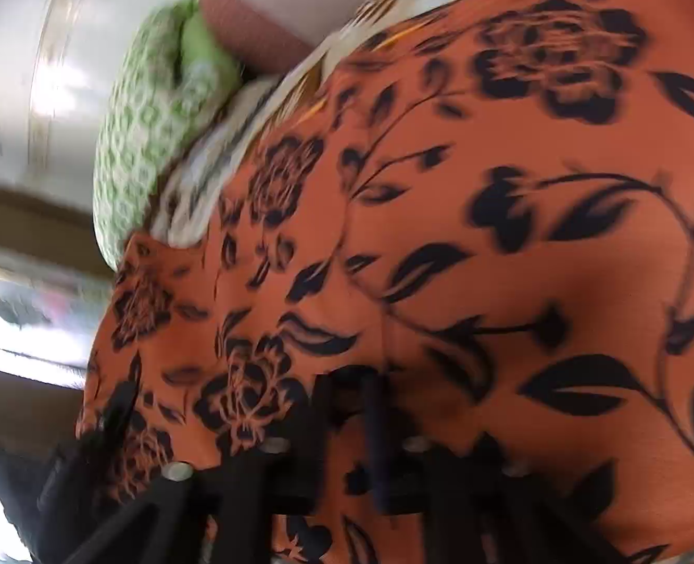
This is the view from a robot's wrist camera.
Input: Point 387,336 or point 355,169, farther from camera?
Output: point 355,169
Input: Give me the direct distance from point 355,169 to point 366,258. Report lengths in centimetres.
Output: 5
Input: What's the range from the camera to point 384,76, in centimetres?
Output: 14
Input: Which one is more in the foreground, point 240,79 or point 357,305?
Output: point 357,305
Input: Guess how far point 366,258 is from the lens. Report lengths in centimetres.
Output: 12
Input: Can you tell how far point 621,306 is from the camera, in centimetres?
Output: 6
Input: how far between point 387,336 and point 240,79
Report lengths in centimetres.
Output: 44
